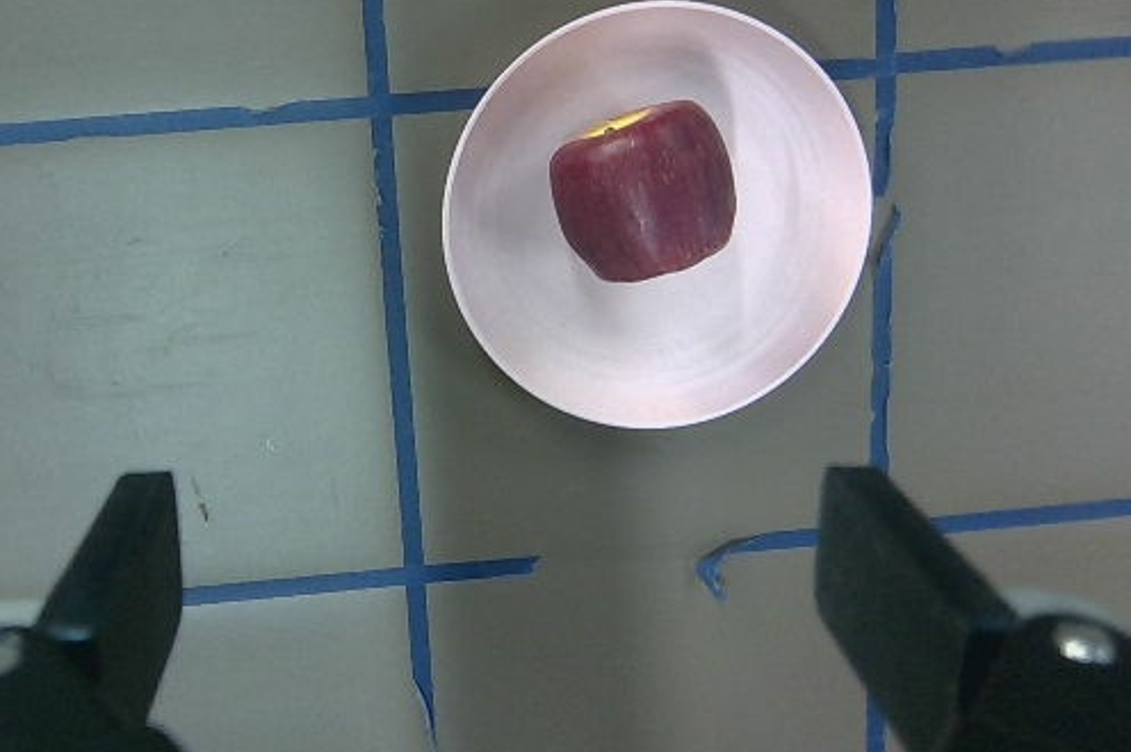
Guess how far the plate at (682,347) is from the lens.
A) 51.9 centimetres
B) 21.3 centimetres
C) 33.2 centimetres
A
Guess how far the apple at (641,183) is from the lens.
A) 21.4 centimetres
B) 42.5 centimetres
B
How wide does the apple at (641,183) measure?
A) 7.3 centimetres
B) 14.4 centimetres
A
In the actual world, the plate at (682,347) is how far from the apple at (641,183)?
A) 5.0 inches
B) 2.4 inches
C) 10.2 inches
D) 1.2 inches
A
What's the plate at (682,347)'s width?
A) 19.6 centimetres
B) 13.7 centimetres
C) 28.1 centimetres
A
